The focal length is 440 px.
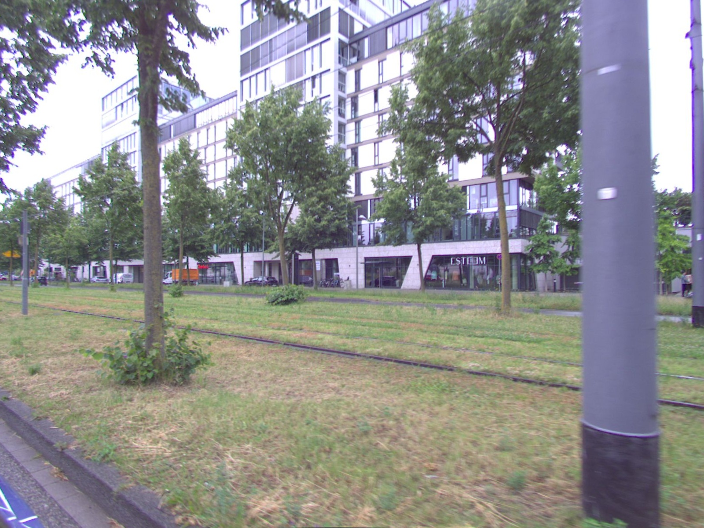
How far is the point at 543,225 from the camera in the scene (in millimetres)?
37318

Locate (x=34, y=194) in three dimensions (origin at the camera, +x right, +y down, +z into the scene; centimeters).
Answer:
(-3440, -730, 4661)

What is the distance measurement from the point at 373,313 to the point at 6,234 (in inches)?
2085

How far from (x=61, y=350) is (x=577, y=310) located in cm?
1917

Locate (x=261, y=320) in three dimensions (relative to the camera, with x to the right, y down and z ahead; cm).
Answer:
(-294, 179, 1420)

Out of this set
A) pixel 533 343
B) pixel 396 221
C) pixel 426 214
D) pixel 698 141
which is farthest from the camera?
pixel 396 221

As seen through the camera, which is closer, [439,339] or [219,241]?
[439,339]

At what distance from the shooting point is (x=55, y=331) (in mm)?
11463

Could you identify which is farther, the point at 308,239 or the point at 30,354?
the point at 308,239

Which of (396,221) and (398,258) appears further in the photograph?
(398,258)

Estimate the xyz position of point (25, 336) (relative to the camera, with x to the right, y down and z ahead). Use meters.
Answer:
(-7.97, 1.72, 10.51)

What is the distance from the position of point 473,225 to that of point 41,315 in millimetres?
34188

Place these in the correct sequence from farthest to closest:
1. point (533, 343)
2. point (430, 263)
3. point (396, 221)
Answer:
point (430, 263) → point (396, 221) → point (533, 343)

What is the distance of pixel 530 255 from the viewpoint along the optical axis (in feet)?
123

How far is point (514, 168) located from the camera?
54.1 feet

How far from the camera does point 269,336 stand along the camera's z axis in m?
10.2

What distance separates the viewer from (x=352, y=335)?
33.5 ft

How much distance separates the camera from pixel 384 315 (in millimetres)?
15824

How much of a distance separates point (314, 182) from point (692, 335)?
14.1 metres

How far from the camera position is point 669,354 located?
754 centimetres

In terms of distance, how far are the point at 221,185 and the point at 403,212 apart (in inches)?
1838

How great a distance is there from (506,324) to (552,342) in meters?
3.87

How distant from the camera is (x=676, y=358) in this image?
7.37 m
